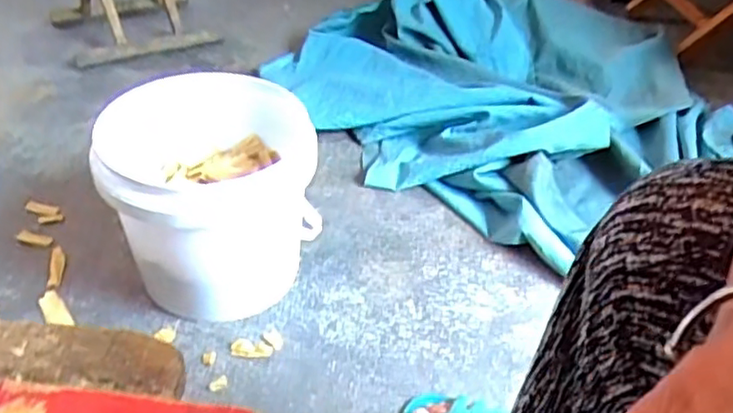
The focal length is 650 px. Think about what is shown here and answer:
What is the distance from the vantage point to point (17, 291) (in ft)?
2.682

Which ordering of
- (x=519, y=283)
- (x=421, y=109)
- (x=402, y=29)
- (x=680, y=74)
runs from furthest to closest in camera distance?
(x=680, y=74) → (x=402, y=29) → (x=421, y=109) → (x=519, y=283)

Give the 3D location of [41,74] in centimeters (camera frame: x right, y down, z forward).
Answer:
(-58.4, -23.7, 116.9)

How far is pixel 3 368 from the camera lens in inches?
9.68

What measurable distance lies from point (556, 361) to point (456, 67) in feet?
2.736

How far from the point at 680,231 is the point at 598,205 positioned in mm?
755

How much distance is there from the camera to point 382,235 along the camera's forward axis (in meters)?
0.958

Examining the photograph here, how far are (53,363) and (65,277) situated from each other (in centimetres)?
65.4

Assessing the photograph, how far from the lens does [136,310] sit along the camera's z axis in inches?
31.66

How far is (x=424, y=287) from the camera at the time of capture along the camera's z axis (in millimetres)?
882

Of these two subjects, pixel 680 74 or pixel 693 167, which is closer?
pixel 693 167

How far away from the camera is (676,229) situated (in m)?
0.331

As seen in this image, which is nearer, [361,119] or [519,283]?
[519,283]

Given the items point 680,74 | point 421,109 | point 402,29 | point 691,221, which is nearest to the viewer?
point 691,221

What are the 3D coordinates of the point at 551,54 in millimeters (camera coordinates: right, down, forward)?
(390, -320, 1369)

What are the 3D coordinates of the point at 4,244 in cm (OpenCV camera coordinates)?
(-48.8, 5.1, 87.8)

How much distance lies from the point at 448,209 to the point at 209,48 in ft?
1.947

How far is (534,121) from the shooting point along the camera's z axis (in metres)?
1.010

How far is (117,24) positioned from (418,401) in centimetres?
90.7

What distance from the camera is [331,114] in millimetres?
1118

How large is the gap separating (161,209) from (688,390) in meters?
0.591

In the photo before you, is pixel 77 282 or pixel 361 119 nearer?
pixel 77 282

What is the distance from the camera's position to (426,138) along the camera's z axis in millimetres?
1104
